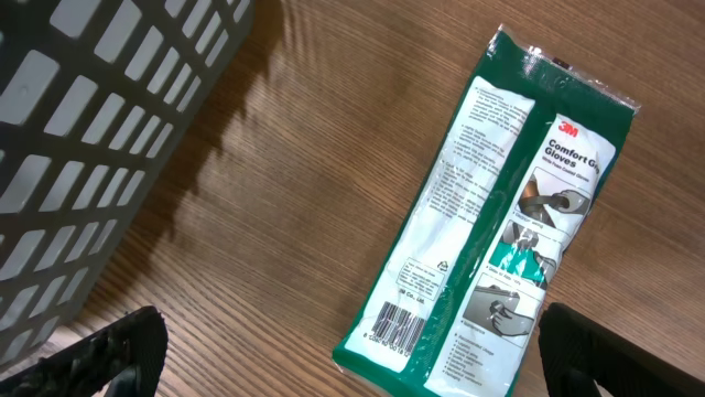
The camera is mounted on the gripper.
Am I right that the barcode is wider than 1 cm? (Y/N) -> Y.
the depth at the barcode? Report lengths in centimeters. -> 26.8
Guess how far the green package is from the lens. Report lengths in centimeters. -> 27.0
